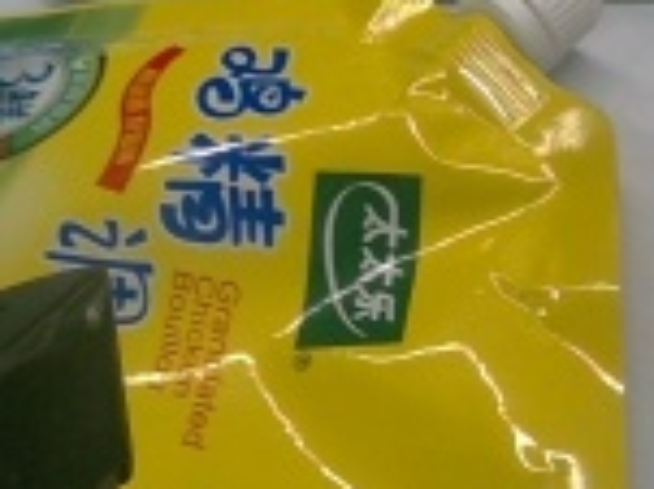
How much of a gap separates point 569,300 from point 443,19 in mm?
65

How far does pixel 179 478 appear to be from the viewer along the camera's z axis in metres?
0.150

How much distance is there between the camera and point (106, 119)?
0.624 ft

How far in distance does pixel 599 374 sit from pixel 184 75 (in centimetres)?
10.1

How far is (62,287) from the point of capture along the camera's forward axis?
0.089 meters

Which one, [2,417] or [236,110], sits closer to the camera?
[2,417]

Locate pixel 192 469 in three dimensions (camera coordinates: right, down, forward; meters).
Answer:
(-0.020, 0.035, 0.151)

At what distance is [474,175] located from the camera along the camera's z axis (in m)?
0.165

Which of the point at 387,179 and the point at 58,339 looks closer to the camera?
the point at 58,339

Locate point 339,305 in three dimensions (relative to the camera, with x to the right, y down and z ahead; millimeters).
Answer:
(3, 10, 162)

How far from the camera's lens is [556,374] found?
0.143 m

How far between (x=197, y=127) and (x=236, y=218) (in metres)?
0.022

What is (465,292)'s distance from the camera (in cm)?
15.6

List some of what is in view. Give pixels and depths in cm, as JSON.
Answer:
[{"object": "yellow pouch", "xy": [301, 374], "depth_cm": 15.6}]

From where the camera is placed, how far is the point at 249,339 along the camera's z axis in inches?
6.38

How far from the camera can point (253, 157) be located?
0.174 meters

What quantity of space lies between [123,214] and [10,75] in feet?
0.176

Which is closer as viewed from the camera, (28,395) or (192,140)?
(28,395)
